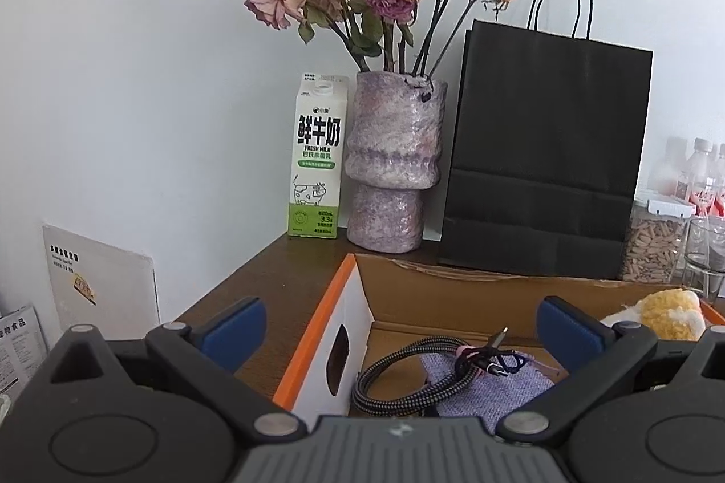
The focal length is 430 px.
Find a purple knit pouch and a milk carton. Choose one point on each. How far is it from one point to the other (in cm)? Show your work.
Purple knit pouch: at (486, 390), depth ≈ 25.4 cm
Milk carton: at (316, 161), depth ≈ 58.7 cm
Gap across the image ≈ 24.6 cm
Depth gap = 58.7 − 25.4 = 33.3 cm
Distance = √(gap across the image² + depth gap²) = √(24.6² + 33.3²) = 41.4 cm
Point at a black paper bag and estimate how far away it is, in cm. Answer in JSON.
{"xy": [546, 155], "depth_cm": 53.2}
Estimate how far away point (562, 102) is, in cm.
52.1
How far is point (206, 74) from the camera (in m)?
0.681
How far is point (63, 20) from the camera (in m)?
0.697
